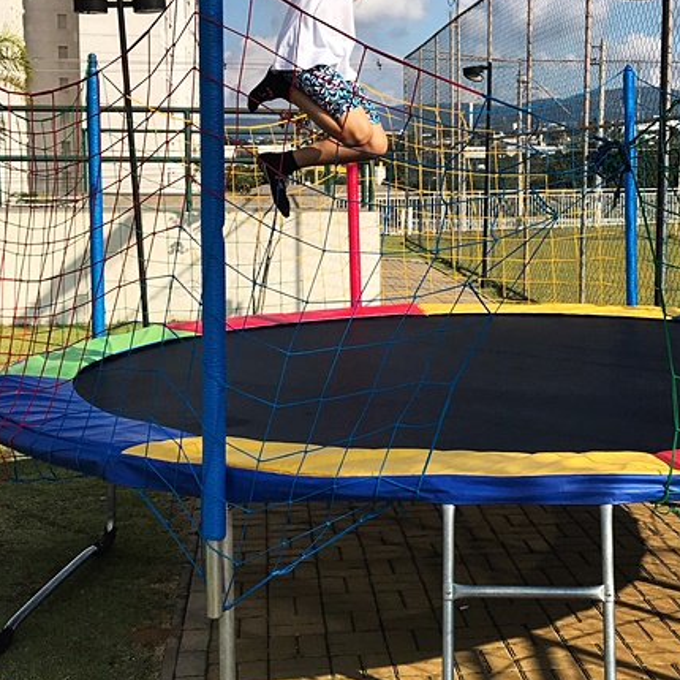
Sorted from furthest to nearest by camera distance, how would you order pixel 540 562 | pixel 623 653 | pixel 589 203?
1. pixel 589 203
2. pixel 540 562
3. pixel 623 653

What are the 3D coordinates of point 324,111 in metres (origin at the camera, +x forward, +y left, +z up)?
(2.23, 0.03, 0.51)

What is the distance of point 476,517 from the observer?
3259 mm

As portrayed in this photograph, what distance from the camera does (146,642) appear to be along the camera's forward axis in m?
2.42

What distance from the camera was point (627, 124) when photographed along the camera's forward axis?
13.2 feet

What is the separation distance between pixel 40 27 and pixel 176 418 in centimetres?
2811

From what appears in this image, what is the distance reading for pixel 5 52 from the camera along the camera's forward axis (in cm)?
1201

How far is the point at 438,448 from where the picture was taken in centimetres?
206

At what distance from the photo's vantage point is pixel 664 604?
8.49 ft

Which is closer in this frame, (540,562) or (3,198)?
(540,562)

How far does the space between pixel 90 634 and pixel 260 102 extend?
1328 millimetres

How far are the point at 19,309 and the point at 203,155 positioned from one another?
585 centimetres

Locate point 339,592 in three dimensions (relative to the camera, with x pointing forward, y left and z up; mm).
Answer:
(2694, -1, -657)

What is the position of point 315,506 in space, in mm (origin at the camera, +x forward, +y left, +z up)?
(3458, 79, -560)

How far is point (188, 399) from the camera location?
2.73m

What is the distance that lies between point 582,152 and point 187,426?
3.29m

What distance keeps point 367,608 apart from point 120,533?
962 mm

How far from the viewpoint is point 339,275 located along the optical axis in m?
7.01

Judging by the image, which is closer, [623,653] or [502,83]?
[623,653]

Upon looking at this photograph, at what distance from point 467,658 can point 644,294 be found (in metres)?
5.63

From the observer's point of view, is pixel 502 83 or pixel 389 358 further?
pixel 502 83

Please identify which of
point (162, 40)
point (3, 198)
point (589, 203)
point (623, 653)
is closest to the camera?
point (623, 653)

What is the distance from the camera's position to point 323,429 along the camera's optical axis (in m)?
2.29
